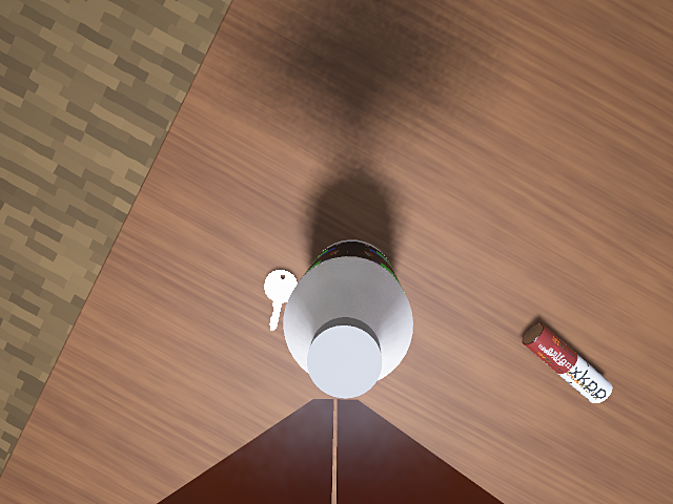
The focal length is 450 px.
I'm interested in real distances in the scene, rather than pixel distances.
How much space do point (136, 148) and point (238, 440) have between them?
1082 millimetres

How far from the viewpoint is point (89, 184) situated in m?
1.266

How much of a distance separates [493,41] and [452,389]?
0.268 meters

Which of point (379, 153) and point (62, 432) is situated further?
point (62, 432)

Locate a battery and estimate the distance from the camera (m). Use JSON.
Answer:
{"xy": [567, 363], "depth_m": 0.337}

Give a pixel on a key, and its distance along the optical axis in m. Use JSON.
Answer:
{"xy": [279, 291], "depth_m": 0.359}

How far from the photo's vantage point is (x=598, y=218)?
1.130ft

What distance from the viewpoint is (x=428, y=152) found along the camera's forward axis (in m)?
0.345

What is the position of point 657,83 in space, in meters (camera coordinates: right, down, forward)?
(0.235, -0.123, 0.332)

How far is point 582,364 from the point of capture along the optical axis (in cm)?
33.8

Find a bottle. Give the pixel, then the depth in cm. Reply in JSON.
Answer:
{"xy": [345, 338], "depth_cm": 17.9}

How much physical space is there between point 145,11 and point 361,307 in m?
1.310

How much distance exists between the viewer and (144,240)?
0.364 m

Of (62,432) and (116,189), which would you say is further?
(116,189)

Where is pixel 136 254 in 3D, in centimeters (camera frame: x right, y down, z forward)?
(-16.1, 0.2, 36.5)

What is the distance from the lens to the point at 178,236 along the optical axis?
0.362m

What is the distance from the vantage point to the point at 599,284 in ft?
1.148

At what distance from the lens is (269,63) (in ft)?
1.127

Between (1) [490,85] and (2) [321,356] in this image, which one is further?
(1) [490,85]

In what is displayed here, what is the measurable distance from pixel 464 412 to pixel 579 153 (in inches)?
8.65
